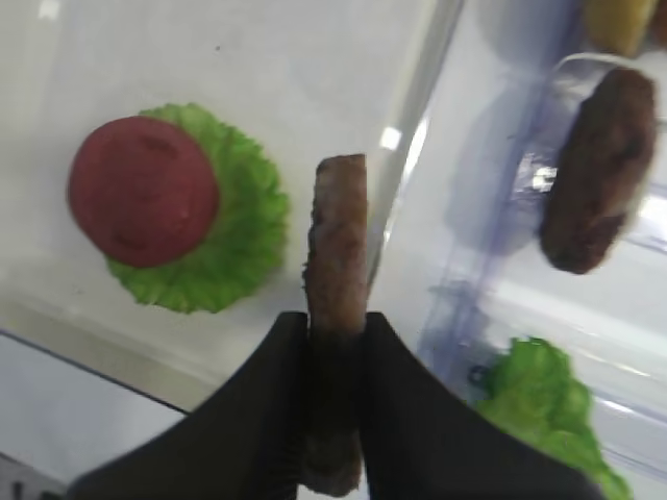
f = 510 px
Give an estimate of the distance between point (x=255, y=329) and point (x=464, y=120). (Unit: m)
0.169m
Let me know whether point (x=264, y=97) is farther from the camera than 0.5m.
no
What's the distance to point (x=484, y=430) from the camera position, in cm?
7.0cm
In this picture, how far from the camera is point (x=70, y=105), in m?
0.311m
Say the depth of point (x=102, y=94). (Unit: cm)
30.7cm
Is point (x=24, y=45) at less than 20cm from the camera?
no
